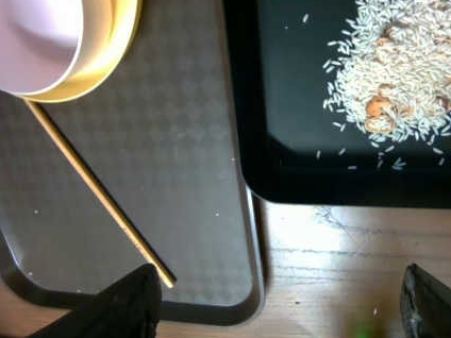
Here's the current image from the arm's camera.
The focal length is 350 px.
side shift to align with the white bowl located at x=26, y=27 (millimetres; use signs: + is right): -194
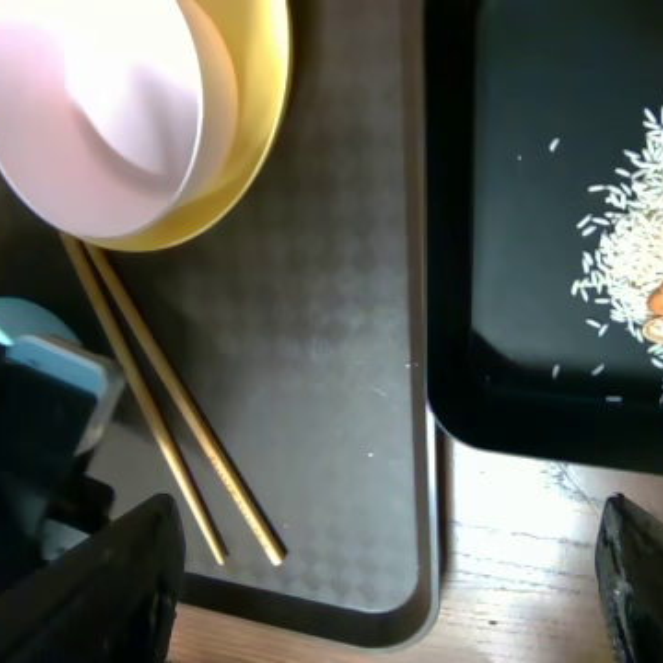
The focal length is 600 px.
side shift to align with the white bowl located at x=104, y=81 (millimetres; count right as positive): -137
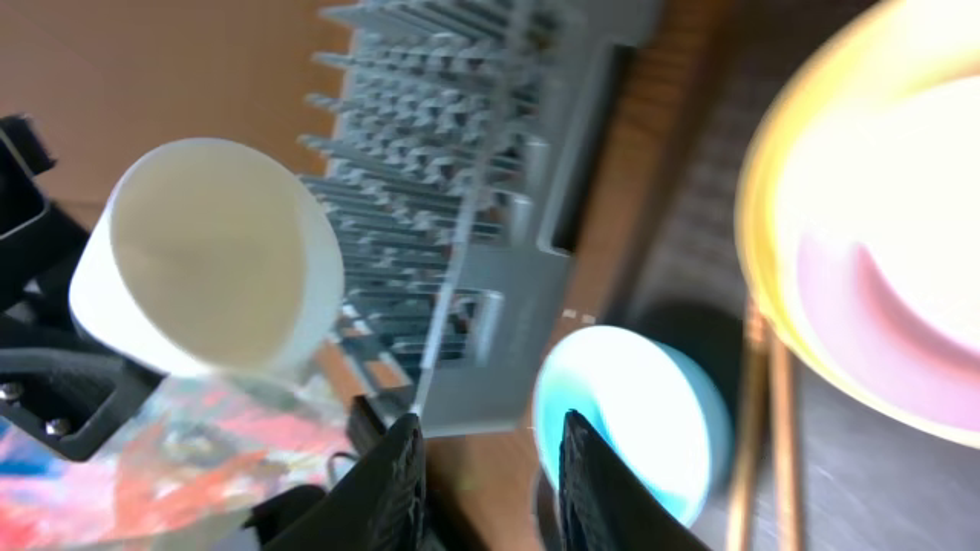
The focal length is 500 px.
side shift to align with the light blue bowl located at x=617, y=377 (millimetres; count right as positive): 84
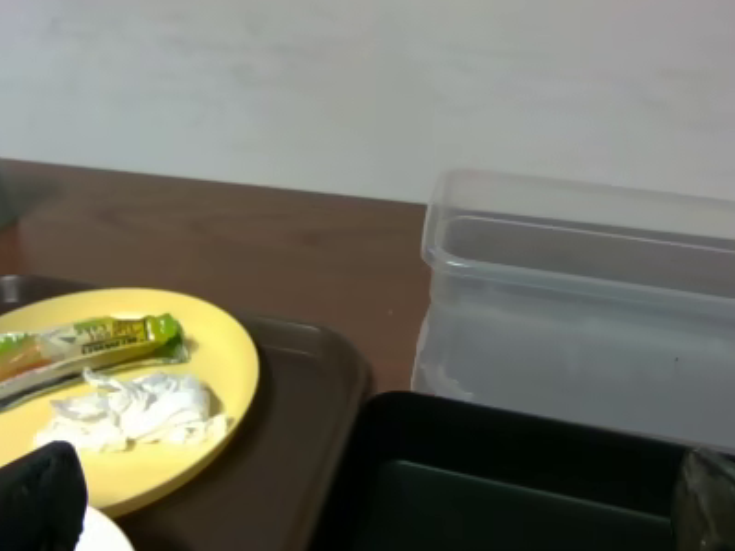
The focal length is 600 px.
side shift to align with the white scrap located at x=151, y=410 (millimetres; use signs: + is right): -116
